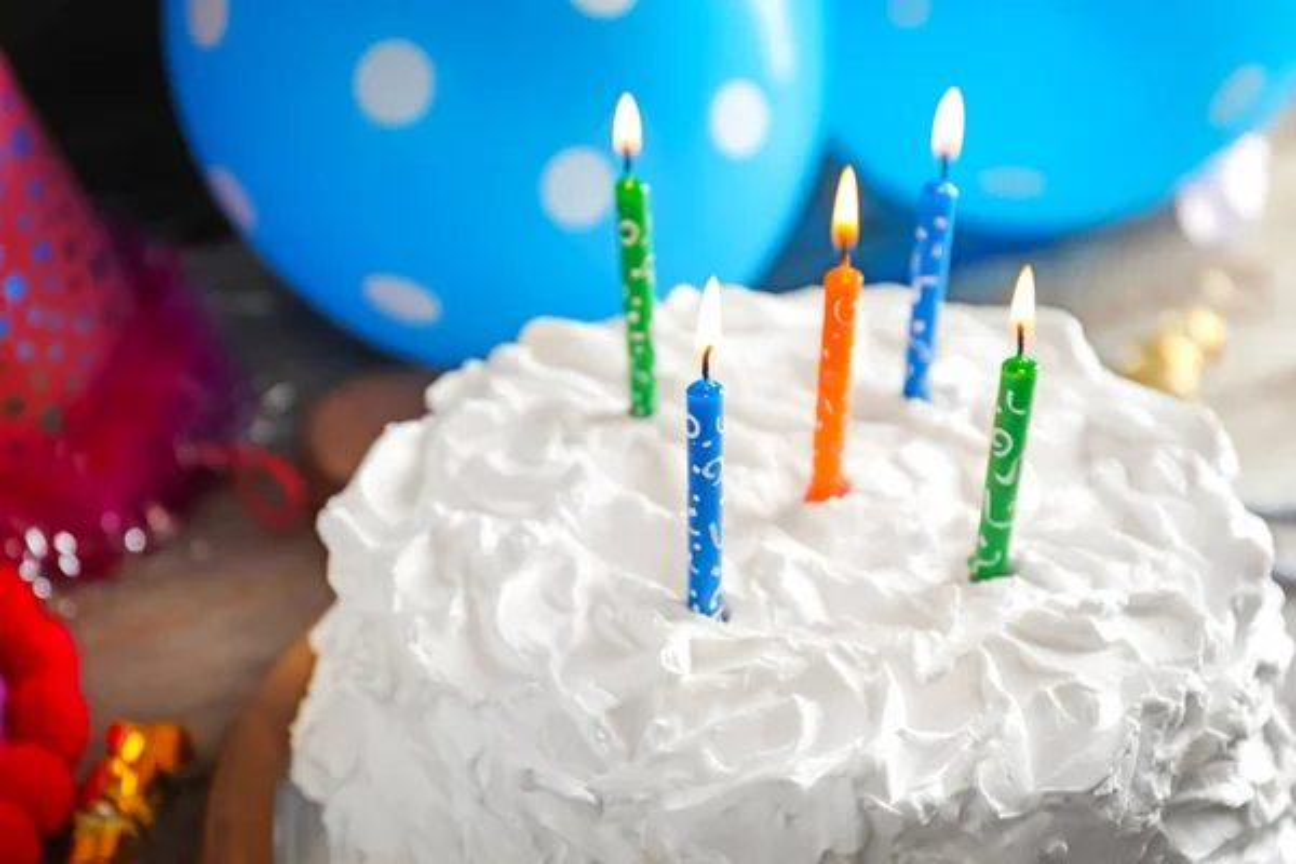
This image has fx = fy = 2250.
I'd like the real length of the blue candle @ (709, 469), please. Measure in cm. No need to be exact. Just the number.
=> 7
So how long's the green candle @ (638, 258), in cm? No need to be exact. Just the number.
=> 7
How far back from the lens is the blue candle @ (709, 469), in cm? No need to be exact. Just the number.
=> 43
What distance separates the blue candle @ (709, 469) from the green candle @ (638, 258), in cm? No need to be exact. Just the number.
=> 7
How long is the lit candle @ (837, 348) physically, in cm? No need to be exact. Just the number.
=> 7
